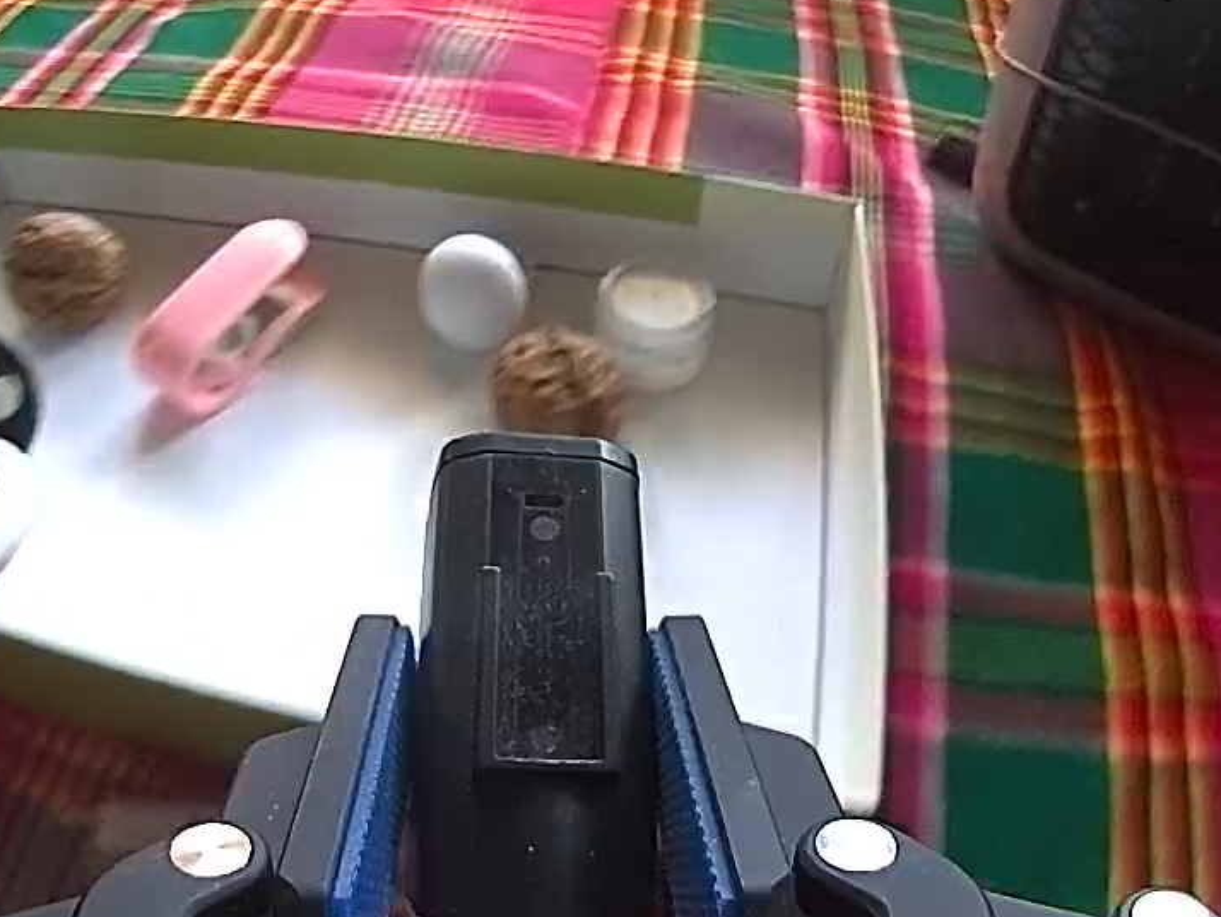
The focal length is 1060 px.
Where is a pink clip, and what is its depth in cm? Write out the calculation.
Pixel: (235, 312)
Opposite edges: (156, 391), (306, 241)
Size in pixels = √((306 - 156)² + (391 - 241)²) = 212 px
True size ≈ 4.8 cm
Depth = focal length × true size / size in pixels = 1060 × 4.8 / 212 = 24.0 cm
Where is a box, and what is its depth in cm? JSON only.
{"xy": [187, 582], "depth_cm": 20.3}
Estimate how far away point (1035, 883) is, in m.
0.161
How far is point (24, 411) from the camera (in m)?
0.213
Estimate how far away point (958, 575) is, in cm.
20.8
